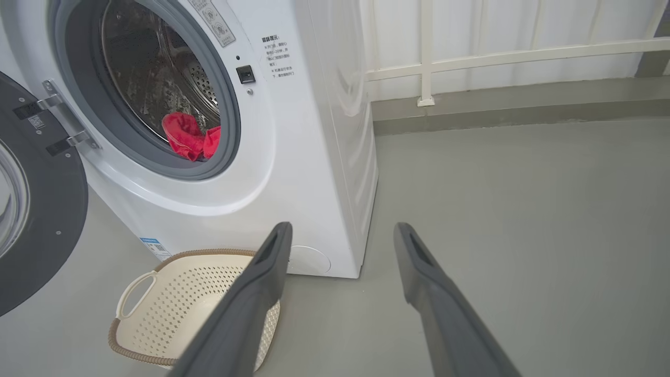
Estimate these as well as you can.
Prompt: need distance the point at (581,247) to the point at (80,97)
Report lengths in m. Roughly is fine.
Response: 1.01 metres

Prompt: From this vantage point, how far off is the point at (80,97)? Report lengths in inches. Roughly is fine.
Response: 17 inches

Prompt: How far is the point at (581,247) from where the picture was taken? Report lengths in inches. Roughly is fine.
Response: 20 inches

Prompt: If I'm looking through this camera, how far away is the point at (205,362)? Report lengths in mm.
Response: 51 millimetres

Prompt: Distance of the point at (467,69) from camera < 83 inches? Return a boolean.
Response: true

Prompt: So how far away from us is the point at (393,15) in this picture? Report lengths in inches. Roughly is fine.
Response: 37 inches

